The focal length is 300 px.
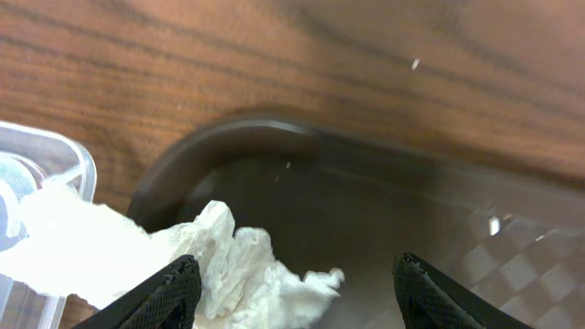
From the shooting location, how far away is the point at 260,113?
0.13 metres

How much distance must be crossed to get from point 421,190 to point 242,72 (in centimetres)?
9.9

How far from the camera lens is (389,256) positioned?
0.13 meters

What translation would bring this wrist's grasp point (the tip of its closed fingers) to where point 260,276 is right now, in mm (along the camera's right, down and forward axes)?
(-12, 9, 18)

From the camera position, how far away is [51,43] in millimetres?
141

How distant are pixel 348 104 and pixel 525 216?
3.73 inches

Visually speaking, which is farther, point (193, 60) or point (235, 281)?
point (193, 60)

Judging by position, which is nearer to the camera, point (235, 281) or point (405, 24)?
point (235, 281)

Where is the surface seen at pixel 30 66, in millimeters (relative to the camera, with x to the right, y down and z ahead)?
(-124, -46, 138)

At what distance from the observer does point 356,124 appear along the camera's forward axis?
0.14 meters

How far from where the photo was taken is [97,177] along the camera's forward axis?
0.13m

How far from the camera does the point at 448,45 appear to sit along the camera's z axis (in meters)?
0.15

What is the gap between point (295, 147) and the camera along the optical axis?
13.2 centimetres

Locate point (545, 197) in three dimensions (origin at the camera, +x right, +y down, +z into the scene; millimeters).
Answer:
(114, 15, 133)

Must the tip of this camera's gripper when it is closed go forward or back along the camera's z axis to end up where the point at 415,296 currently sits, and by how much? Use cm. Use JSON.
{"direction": "back", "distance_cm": 2.4}

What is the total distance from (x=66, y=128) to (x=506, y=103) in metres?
0.21

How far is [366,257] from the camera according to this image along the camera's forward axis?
12.8 centimetres

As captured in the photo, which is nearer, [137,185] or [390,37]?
[137,185]

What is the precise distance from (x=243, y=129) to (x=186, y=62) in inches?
1.80

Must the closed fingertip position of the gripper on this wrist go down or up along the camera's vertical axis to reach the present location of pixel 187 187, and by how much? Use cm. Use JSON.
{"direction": "up", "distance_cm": 2.4}

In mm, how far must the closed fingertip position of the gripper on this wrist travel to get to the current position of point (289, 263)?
31

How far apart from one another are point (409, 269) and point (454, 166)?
2.83 inches

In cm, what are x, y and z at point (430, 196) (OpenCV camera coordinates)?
(6.1, 1.4, 13.3)

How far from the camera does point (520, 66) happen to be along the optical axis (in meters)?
0.15

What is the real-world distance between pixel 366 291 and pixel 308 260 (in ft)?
0.09
